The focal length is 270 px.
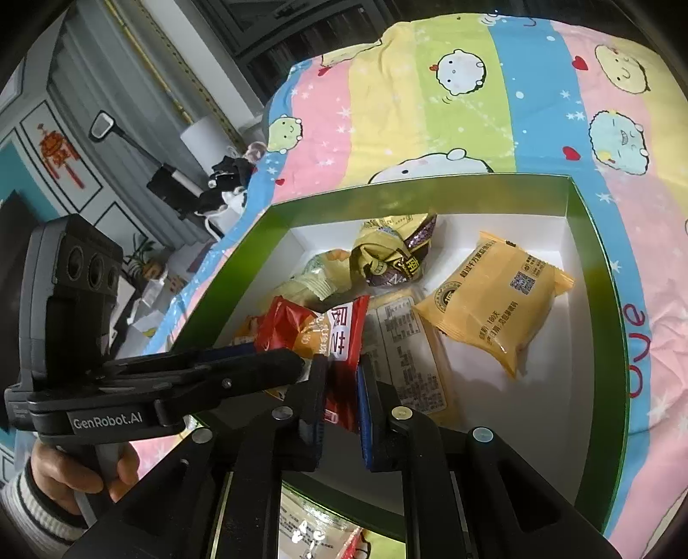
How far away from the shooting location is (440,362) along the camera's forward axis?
0.477 ft

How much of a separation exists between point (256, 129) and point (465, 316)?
123.9 cm

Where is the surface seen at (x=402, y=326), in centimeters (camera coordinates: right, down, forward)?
(3.9, 2.1, 16.7)

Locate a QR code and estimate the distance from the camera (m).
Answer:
(522, 283), 0.132 m

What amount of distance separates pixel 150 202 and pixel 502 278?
2148 mm

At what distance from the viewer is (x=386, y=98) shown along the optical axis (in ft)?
1.022

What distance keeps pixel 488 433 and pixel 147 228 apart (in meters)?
2.501

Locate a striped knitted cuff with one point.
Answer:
[47,517]

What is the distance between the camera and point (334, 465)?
5.26 inches

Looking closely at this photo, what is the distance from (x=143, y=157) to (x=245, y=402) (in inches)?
69.67

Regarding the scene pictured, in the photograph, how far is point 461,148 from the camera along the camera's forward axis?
0.958ft

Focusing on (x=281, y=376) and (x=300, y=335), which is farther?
(x=300, y=335)

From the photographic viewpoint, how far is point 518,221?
15.8 centimetres

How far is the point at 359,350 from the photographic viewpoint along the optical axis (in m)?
0.114

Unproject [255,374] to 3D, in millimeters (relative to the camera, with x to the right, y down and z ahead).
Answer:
(-40, 37, 114)

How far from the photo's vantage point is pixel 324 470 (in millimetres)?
133

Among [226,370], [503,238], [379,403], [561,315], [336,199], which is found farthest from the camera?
[336,199]

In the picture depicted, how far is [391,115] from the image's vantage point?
0.321 metres

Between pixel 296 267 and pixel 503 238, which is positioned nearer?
pixel 503 238
